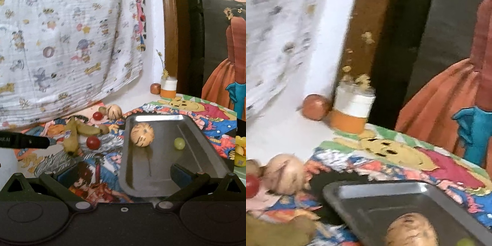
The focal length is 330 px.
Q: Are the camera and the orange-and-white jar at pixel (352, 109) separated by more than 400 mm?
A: Yes.
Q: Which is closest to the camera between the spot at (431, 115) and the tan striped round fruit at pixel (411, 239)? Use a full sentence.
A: Between the tan striped round fruit at pixel (411, 239) and the spot at (431, 115), the nearer to the camera turns out to be the tan striped round fruit at pixel (411, 239).
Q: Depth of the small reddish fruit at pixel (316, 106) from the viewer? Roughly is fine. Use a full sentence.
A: The distance between the lens and the small reddish fruit at pixel (316, 106) is 731 mm.
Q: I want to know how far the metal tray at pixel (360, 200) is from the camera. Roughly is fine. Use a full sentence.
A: The metal tray at pixel (360, 200) appears at a camera distance of 425 mm.
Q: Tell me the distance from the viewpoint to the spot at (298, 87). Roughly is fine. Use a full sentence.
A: In this image, the depth of the spot at (298, 87) is roughly 744 mm.
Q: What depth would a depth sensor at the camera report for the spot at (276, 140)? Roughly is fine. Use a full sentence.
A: From where the picture was taken, the spot at (276, 140) is about 558 mm away.
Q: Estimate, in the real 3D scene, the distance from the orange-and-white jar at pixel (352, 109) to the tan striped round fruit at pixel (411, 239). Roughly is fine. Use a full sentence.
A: The distance of the orange-and-white jar at pixel (352, 109) from the tan striped round fruit at pixel (411, 239) is about 431 mm.
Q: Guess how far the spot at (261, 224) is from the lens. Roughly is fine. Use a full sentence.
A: The depth of the spot at (261, 224) is 259 mm.
